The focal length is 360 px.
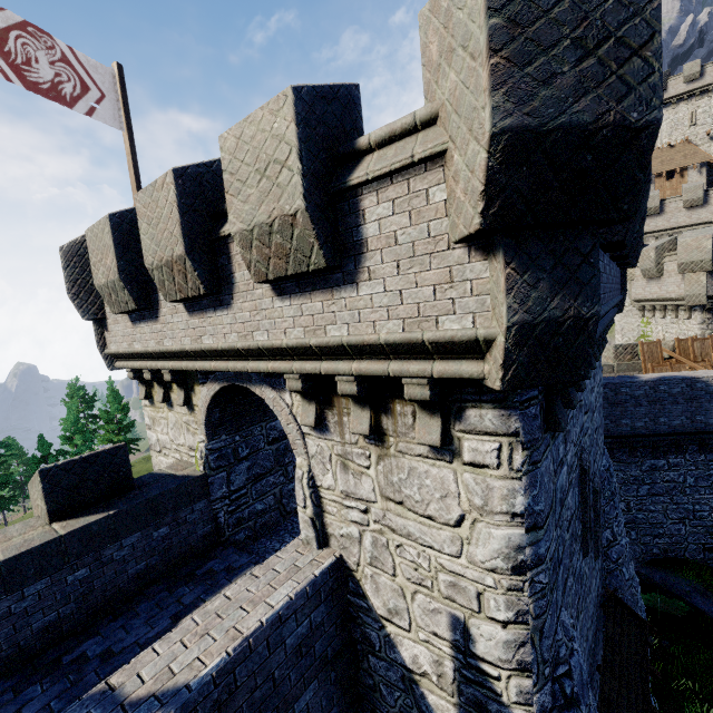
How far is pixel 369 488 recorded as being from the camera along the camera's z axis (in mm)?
5043

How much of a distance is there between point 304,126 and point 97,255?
234 inches

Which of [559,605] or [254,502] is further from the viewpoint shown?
[254,502]

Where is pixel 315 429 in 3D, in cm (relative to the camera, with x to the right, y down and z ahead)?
(-63, 113, 554)

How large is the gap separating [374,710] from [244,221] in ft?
24.9

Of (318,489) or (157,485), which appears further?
(157,485)

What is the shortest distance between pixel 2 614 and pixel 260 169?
23.7 ft

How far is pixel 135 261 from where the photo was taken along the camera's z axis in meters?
7.01

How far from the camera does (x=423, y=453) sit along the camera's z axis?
440cm

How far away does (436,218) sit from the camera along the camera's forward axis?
11.0 ft

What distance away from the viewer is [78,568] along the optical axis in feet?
19.3

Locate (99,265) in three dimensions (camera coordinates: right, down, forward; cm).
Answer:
(-523, -185, 725)

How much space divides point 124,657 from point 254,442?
4.18 metres

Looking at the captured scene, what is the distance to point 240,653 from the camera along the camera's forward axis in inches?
163

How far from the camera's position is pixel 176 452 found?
8.73m

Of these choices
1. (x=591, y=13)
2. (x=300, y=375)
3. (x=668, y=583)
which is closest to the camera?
(x=591, y=13)

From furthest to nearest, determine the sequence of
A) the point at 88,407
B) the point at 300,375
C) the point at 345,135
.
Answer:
the point at 88,407 > the point at 300,375 > the point at 345,135

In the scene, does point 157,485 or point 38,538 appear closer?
point 38,538

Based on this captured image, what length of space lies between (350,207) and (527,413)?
116 inches

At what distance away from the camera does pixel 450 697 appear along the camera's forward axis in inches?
186

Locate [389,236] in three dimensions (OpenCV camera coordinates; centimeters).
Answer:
(34, -124, 370)

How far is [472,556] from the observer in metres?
4.21

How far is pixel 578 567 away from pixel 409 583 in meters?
3.74
